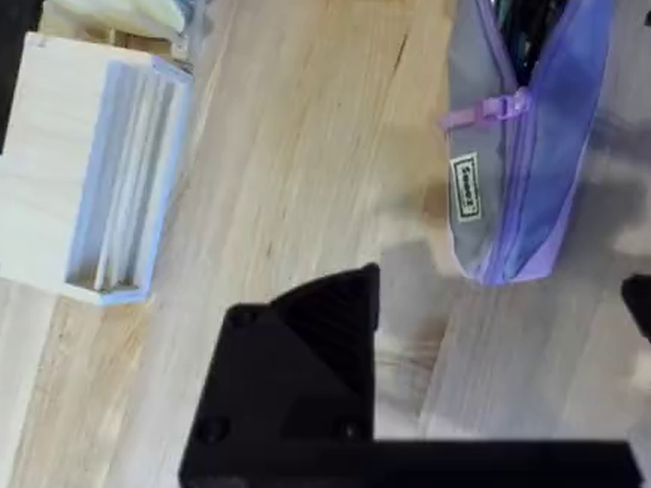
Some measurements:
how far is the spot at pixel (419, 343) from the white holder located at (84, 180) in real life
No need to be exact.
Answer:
0.27 meters
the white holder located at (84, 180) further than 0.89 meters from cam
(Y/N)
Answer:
N
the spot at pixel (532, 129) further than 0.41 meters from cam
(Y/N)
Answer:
N
